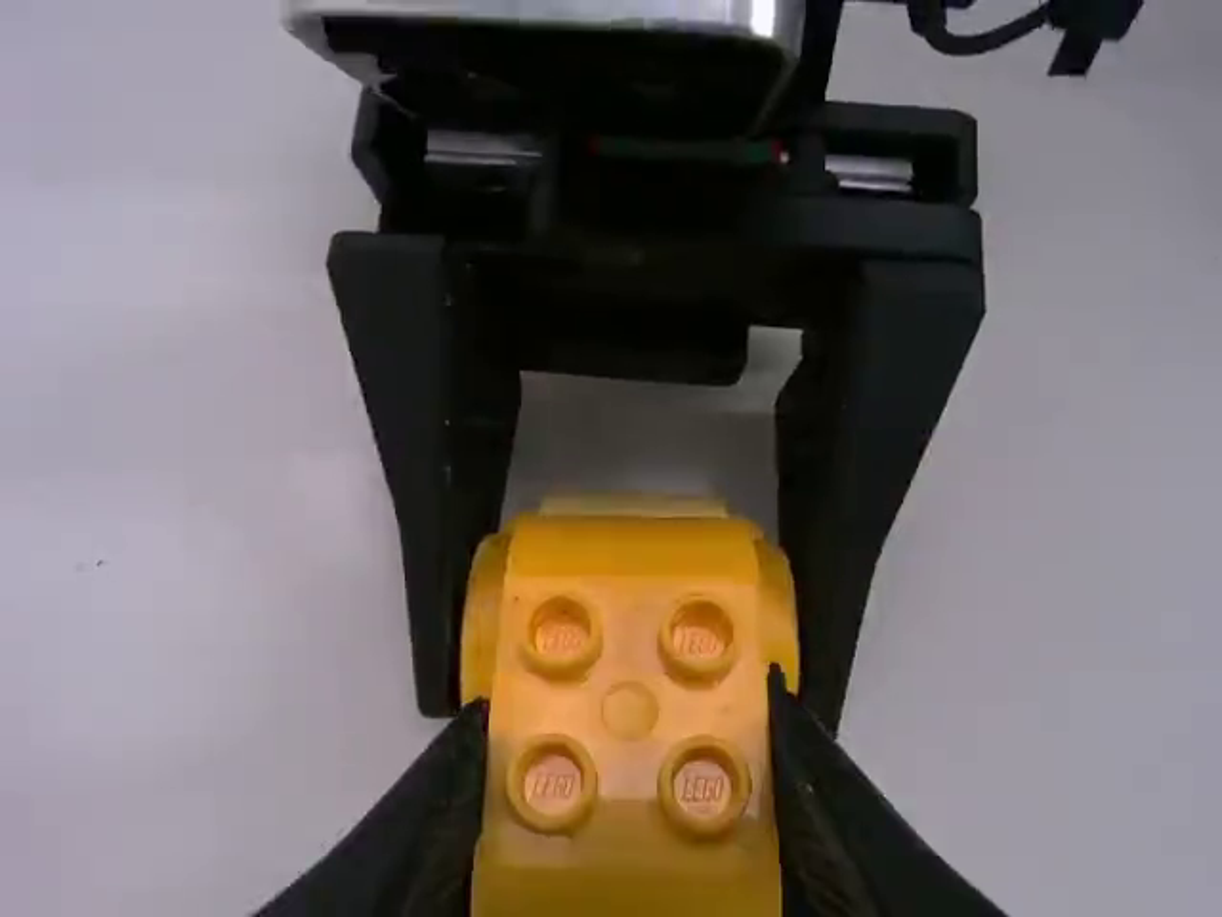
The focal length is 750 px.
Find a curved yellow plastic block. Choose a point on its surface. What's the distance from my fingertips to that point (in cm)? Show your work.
Where the fingertips would meet: pixel (631, 736), depth ~ 9.5 cm
Curved yellow plastic block: pixel (621, 635), depth ~ 8.8 cm
Ahead = object depth - fingertip depth = 8.8 - 9.5 = -0.7 cm
Right of the fingertips ~ -0.1 cm
Down from the fingertips ~ -1.5 cm
Distance = sqrt(ahead**2 + right**2 + down**2) = sqrt((-0.7)**2 + (-0.1)**2 + (-1.5)**2) = 1.7 cm
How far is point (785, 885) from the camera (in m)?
0.080
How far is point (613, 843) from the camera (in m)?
0.078
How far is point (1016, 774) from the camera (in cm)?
14.0
